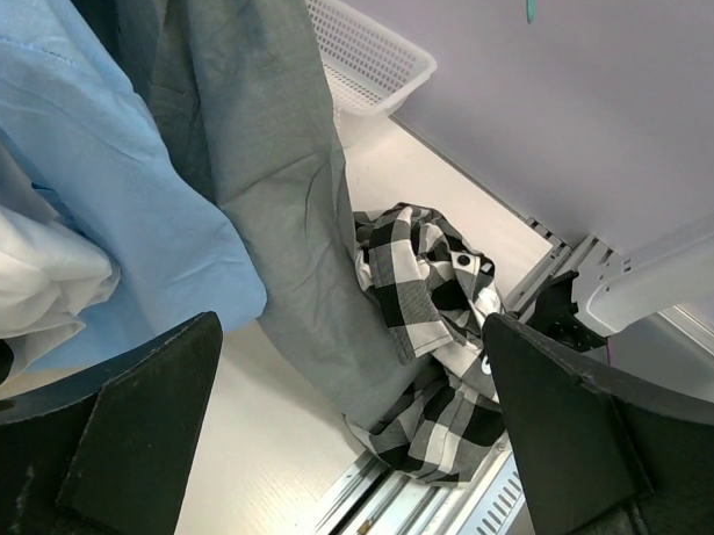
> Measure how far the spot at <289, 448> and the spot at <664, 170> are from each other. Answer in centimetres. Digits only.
65.6
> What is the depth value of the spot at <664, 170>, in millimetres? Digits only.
664
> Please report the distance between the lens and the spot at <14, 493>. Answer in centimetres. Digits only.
6.1
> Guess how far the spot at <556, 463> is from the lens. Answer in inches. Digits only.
3.9
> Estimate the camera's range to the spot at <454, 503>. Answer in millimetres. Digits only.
486
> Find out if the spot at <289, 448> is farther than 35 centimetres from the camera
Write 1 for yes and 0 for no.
1
